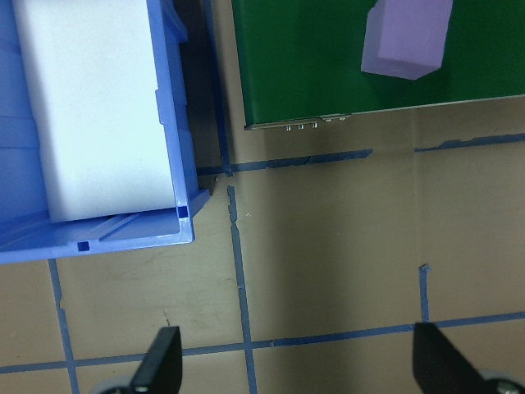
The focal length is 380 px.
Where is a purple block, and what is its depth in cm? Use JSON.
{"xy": [407, 30], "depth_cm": 33.6}
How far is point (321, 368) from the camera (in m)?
0.511
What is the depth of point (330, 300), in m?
0.499
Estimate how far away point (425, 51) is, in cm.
33.9
